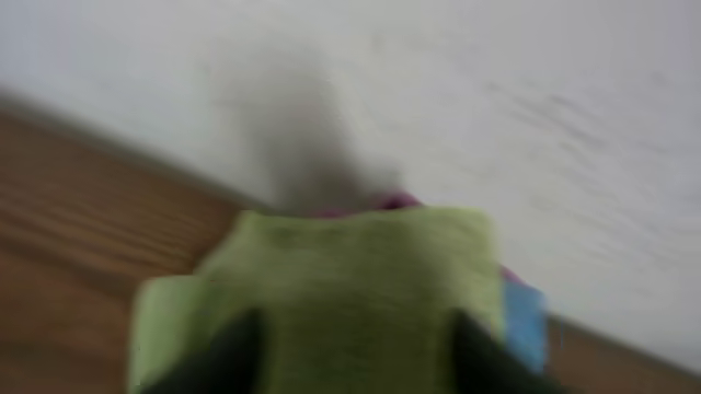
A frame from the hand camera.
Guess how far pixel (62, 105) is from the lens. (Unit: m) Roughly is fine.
0.25 meters
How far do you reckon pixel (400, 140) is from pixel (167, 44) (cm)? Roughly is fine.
16 centimeters
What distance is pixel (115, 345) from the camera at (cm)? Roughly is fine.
20 centimeters
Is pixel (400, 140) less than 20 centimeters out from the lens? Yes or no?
no
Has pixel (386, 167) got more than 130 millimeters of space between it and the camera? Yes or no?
yes
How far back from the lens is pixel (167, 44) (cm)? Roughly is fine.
21 centimeters
